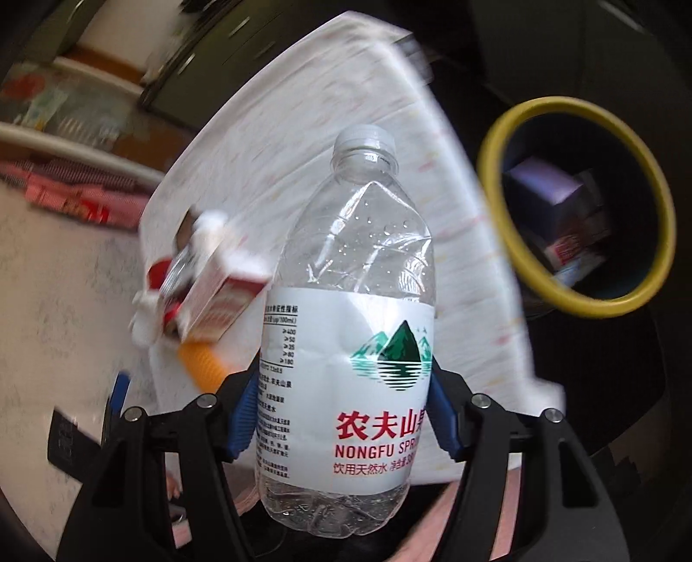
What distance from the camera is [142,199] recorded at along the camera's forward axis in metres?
0.924

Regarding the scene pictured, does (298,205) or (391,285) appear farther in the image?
(298,205)

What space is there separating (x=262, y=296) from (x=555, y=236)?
36.7 cm

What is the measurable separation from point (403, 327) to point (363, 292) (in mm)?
17

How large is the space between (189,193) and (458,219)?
0.447 metres

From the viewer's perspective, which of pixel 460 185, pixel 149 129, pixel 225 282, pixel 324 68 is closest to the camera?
pixel 460 185

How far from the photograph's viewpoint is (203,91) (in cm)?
104.9

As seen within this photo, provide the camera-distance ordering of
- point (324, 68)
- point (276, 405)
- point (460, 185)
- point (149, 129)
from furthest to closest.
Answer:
1. point (149, 129)
2. point (324, 68)
3. point (460, 185)
4. point (276, 405)

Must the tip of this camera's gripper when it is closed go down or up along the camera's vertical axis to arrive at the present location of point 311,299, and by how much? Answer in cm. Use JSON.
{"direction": "up", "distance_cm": 3.1}

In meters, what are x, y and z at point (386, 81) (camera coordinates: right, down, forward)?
(0.047, -0.220, 0.227)

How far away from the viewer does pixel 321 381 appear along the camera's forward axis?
7.7 cm

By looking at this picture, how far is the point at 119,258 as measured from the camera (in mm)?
877

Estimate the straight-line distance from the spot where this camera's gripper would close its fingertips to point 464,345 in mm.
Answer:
96

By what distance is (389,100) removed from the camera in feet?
0.728

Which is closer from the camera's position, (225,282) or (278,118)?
(225,282)

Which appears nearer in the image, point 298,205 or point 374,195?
point 374,195

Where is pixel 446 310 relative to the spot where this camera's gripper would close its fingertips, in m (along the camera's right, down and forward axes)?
(0.074, -0.017, 0.053)

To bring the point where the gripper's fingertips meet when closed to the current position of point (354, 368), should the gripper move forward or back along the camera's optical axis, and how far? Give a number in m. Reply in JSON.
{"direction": "back", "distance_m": 0.051}

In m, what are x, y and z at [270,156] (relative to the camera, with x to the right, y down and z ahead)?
(-0.091, -0.159, 0.298)

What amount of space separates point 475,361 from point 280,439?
0.481ft

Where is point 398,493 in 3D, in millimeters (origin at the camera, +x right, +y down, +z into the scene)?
(22, 83, 78)

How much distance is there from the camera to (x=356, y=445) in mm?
74

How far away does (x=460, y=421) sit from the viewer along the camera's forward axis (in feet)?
0.232

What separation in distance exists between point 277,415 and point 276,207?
0.244 meters

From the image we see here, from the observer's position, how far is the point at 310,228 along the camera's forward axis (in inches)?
3.91

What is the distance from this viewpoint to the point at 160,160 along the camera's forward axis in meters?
0.949

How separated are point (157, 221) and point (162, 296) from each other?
0.327 metres
